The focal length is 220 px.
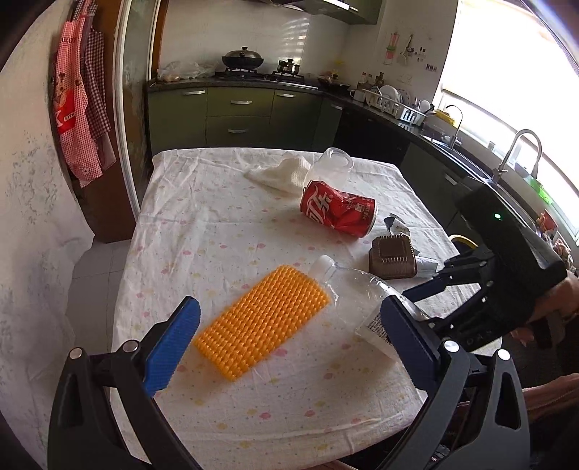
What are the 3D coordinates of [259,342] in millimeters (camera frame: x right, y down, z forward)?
(-25, 94, 184)

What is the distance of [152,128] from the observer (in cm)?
113.8

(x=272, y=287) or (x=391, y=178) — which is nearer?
(x=272, y=287)

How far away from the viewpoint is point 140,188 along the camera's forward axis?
1062 mm

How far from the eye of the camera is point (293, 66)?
1.389 m

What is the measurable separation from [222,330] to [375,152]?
4.167 ft

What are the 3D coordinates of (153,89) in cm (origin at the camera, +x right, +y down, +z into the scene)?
(-82.7, -92.4, 95.5)

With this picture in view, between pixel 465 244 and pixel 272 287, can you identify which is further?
pixel 465 244

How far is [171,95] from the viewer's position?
41.26 inches

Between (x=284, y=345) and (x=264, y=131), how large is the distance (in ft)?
5.186

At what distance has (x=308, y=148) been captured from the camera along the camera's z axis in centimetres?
175.0

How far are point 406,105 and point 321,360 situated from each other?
1.816 m

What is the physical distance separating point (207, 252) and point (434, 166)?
102.6cm

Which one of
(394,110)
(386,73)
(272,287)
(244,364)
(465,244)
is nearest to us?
(244,364)

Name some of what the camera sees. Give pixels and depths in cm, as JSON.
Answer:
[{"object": "crushed red can", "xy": [338, 209], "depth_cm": 31.1}, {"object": "orange mat", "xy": [262, 320], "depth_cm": 20.1}]

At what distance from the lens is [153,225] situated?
11.11 inches

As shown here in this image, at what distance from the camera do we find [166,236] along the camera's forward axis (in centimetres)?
27.4

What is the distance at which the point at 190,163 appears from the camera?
395 millimetres
